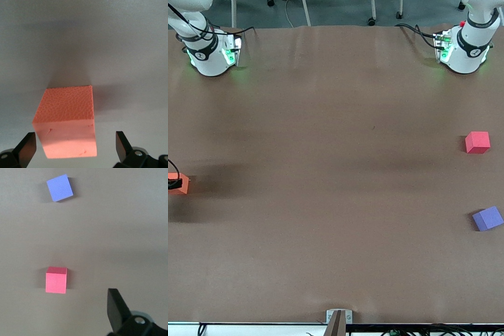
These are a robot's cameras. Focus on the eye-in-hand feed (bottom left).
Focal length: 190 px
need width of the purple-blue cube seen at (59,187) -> 63 mm
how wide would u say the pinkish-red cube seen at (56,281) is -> I'd say 64 mm.
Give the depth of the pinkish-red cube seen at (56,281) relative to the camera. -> It's 575 mm away.
